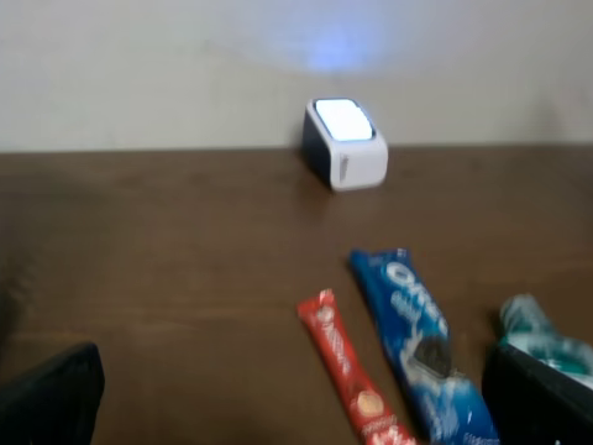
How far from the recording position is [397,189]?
0.551 metres

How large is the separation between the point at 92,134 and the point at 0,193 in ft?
0.467

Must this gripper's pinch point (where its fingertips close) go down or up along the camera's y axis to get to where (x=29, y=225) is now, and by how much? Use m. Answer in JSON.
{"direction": "up", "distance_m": 0.031}

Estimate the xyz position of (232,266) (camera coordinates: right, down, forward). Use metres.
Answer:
(-0.061, 0.042, 0.382)

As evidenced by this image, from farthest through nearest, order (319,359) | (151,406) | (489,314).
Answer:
1. (489,314)
2. (319,359)
3. (151,406)

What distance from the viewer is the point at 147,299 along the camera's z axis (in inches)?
13.19

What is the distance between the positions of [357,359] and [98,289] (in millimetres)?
223

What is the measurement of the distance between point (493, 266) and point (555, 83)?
1.542 ft

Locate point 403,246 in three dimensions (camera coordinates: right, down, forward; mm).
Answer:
(116, 26, 439)

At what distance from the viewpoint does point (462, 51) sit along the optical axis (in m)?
0.623

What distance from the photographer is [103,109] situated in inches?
20.74

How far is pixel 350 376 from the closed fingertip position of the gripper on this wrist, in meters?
0.205

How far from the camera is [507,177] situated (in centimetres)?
62.8

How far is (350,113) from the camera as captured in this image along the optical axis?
548 millimetres

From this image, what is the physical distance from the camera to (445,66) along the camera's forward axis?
628 millimetres

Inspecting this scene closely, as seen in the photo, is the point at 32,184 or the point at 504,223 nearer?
the point at 32,184

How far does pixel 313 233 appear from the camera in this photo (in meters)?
0.443

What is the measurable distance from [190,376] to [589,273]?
1.392ft

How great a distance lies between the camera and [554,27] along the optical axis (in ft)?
2.114

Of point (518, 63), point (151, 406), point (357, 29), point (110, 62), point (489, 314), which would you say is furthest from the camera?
point (518, 63)

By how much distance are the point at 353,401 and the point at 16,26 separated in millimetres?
535

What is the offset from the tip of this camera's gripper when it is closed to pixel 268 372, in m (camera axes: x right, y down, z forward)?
(-0.018, 0.075, 0.195)

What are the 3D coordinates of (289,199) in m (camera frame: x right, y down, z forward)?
(-0.009, -0.028, 0.498)

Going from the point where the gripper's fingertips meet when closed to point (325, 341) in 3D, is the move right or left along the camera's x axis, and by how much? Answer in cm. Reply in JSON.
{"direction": "right", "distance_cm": 2.4}

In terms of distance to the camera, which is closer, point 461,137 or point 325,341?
point 325,341

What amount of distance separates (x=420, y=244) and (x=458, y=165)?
26.0 centimetres

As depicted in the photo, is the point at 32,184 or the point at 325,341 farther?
the point at 32,184
